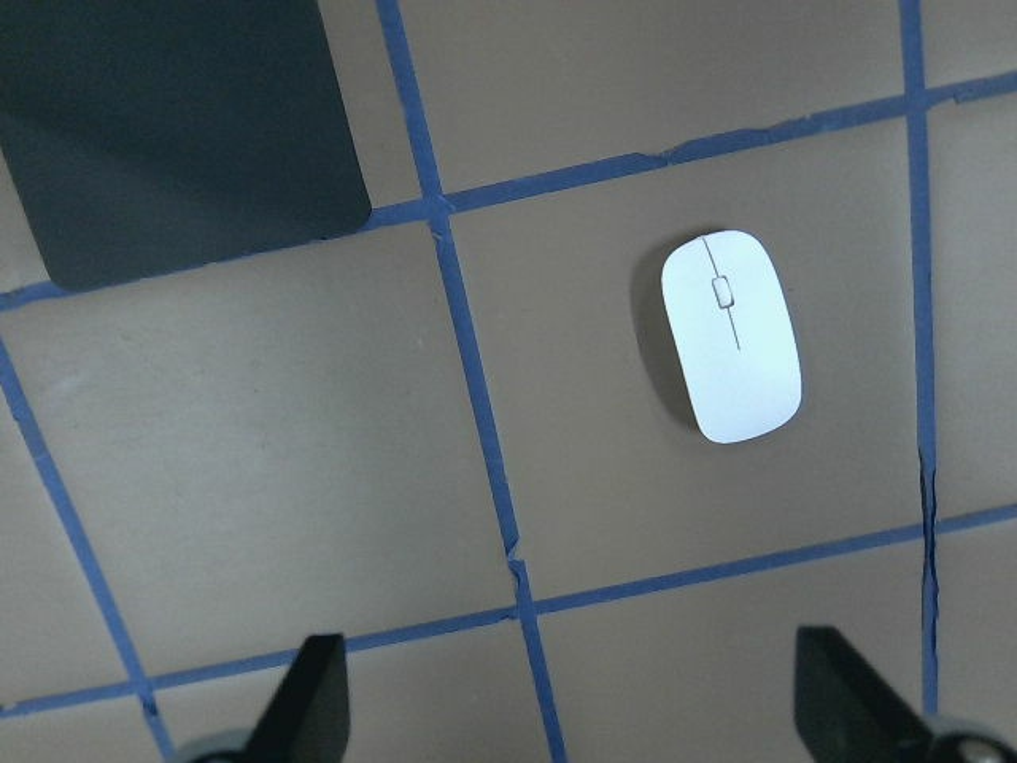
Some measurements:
Judging from the image, the mouse is about 10.3 cm long.
The physical width of the mouse comes out to 5.7 cm.
The range from the camera to the mouse is 34.6 cm.
